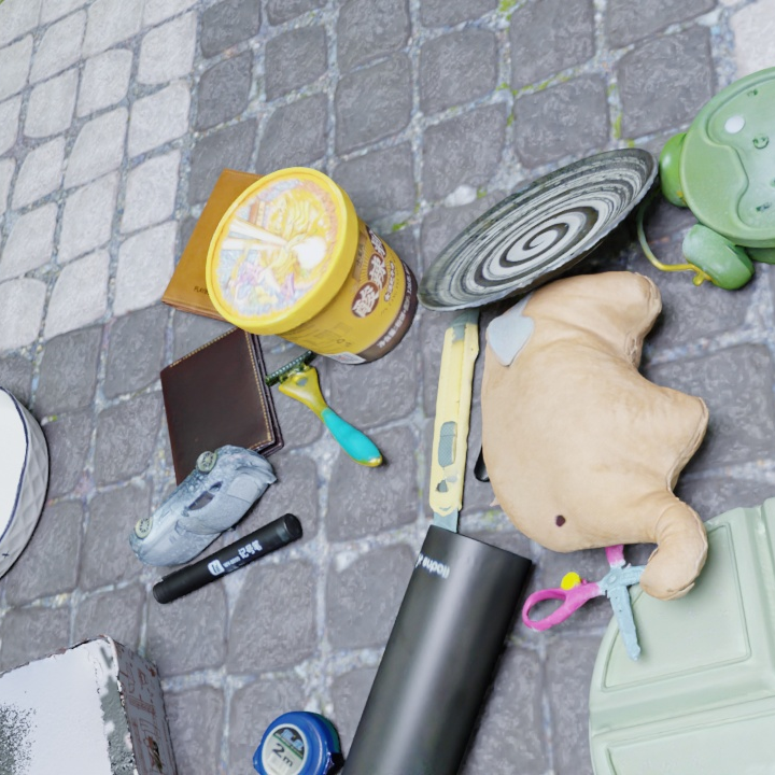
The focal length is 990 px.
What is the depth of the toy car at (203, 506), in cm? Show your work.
Edges: (254, 451), (149, 565)
True size across the line of sight ≈ 11.5 cm
Apparent size = √((254 − 149)² + (565 − 451)²) = 155 px
Depth = focal length × true size / apparent size = 990 × 11.5 / 155 = 73.5 cm
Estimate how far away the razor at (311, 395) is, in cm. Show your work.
Edges: (296, 358), (369, 466)
True size across the line of sight ≈ 9.6 cm
Apparent size = √((369 − 296)² + (466 − 358)²) = 130 px
Depth = focal length × true size / apparent size = 990 × 9.6 / 130 = 73.1 cm
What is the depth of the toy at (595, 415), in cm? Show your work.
Edges: (647, 277), (647, 594)
True size across the line of sight ≈ 18.6 cm
Apparent size = 594 − 277 = 317 px
Depth = focal length × true size / apparent size = 990 × 18.6 / 317 = 58.1 cm
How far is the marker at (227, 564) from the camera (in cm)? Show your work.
Edges: (153, 596), (301, 522)
True size across the line of sight ≈ 12.2 cm
Apparent size = √((301 − 153)² + (596 − 522)²) = 165 px
Depth = focal length × true size / apparent size = 990 × 12.2 / 165 = 73.2 cm
